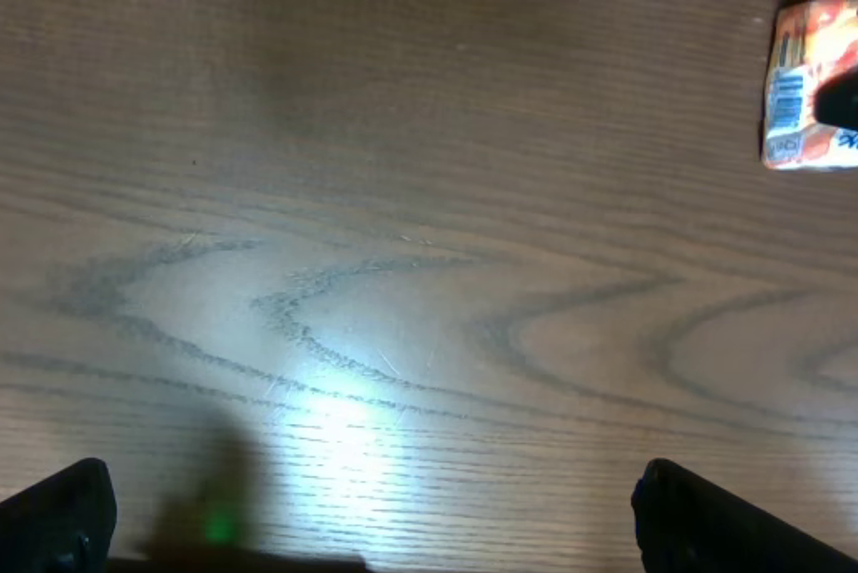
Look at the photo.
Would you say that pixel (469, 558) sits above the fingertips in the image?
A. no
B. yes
A. no
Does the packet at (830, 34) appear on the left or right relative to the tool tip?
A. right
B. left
A. right
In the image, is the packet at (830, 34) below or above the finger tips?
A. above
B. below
A. above
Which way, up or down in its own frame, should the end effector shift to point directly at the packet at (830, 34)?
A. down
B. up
B. up
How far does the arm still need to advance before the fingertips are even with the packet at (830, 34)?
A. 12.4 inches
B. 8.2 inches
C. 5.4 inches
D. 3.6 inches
B. 8.2 inches
